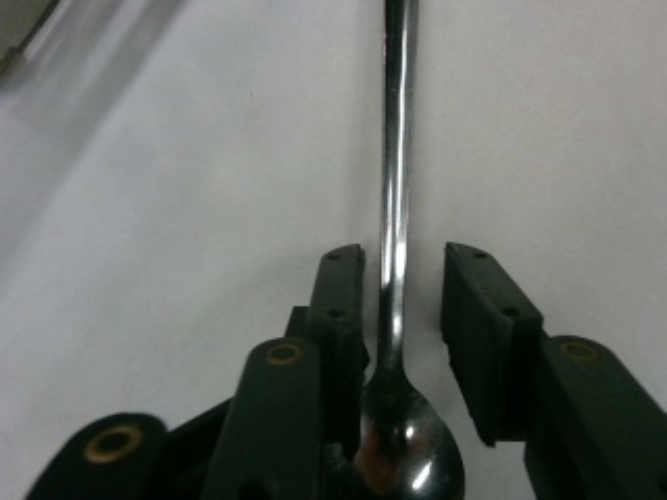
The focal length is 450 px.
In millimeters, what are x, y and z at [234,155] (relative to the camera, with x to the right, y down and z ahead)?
(-24, -24, 114)

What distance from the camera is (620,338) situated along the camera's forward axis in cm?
10.8

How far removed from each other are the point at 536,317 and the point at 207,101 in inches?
3.61

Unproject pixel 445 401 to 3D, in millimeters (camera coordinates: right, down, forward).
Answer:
(27, 37, 109)

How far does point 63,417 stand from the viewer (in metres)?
0.115

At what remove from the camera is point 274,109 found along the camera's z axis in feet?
0.373

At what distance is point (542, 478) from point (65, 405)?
109 millimetres

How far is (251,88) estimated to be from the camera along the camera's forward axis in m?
0.114

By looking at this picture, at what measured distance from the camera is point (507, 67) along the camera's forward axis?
11.1 centimetres

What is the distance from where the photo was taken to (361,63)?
0.370 ft

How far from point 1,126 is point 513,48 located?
12.9 centimetres

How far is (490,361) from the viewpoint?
0.070 meters

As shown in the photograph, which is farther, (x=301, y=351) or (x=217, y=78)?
(x=217, y=78)

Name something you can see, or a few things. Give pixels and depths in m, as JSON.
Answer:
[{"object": "metal spoon", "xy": [394, 209], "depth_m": 0.106}]

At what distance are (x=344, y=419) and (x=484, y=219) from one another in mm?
63

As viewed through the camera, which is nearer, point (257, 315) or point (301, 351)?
point (301, 351)

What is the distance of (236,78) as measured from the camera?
114mm
